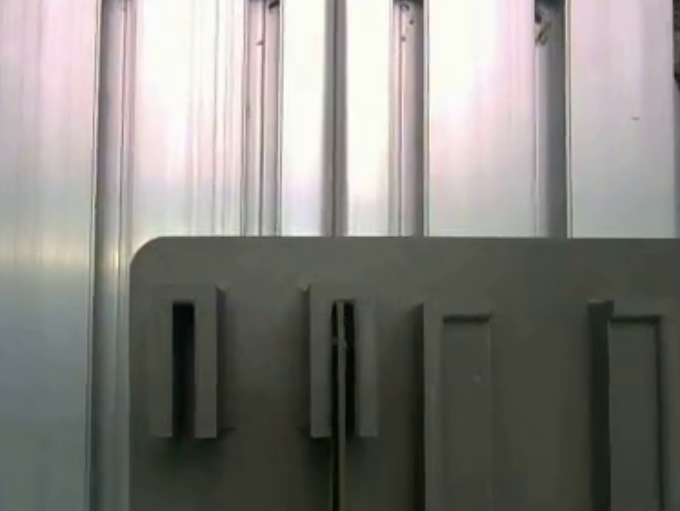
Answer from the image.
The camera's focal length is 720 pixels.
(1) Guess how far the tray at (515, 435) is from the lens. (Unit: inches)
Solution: Estimated at 7.2 inches.
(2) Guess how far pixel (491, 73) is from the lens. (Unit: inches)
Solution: Estimated at 8.2 inches.
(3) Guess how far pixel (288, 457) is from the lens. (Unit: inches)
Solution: Estimated at 7.0 inches.
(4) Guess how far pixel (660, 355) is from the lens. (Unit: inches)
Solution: Estimated at 7.2 inches.
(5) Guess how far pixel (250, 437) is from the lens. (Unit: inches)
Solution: Estimated at 7.0 inches.
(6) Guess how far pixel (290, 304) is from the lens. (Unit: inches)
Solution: Estimated at 7.2 inches.
